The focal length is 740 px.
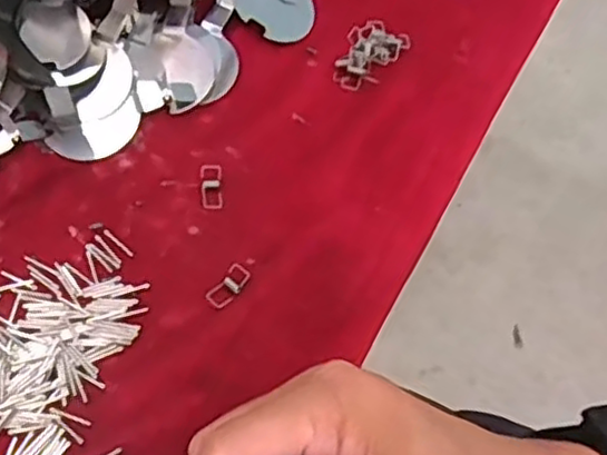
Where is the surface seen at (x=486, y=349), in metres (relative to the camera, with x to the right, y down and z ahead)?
(0.271, 0.186, 1.177)

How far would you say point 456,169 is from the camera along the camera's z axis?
17.14 inches

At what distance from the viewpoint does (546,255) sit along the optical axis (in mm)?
1318

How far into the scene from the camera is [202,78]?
42.9 centimetres

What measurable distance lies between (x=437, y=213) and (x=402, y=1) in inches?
5.97

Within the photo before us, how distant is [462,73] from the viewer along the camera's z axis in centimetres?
46.9

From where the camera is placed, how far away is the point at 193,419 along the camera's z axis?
333 millimetres

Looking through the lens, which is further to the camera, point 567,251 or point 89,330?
point 567,251

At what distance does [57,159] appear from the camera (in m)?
0.39

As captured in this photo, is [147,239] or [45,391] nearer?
[45,391]

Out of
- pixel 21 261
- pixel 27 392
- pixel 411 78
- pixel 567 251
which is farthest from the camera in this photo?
pixel 567 251

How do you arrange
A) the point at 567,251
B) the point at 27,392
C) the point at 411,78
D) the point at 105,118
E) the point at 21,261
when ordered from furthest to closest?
the point at 567,251 → the point at 411,78 → the point at 105,118 → the point at 21,261 → the point at 27,392

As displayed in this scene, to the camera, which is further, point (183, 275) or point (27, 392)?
point (183, 275)

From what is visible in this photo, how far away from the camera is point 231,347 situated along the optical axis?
35.4cm

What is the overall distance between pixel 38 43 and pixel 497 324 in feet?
3.12

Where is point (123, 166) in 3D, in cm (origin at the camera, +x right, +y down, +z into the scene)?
(-9.8, -3.3, 39.5)

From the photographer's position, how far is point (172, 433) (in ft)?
1.08

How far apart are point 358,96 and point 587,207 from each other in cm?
103.5

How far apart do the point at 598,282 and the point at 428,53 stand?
93.5 centimetres

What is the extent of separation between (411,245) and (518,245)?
3.162 ft

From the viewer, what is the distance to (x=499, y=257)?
1.29 m

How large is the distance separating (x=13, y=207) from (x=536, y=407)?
88.3 cm

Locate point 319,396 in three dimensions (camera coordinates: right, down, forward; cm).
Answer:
(0.4, 5.5, 24.2)
